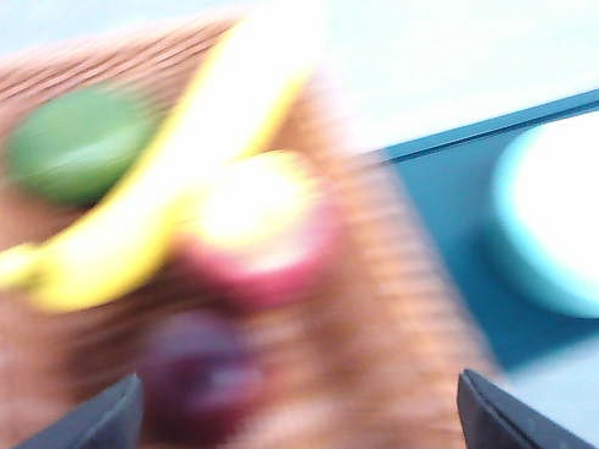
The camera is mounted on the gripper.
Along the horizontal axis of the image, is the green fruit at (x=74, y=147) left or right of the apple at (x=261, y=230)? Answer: left
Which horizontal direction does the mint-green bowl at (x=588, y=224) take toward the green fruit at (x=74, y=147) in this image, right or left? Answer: left
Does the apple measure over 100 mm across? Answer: no
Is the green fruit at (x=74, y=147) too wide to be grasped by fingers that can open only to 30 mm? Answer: yes
